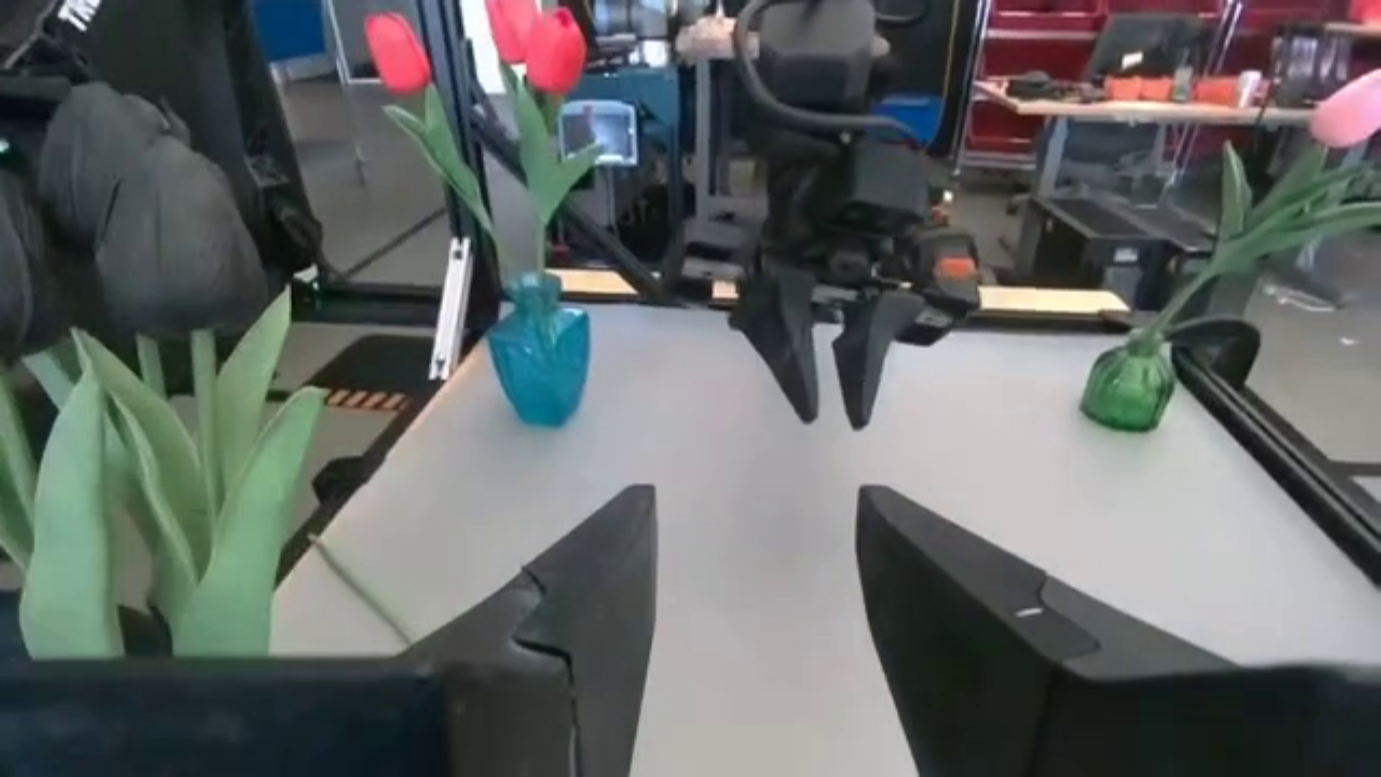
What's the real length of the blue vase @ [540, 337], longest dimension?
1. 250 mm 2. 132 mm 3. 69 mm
2.
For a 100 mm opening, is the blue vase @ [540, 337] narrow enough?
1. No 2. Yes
2.
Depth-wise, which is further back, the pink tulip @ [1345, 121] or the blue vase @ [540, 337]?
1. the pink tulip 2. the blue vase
2.
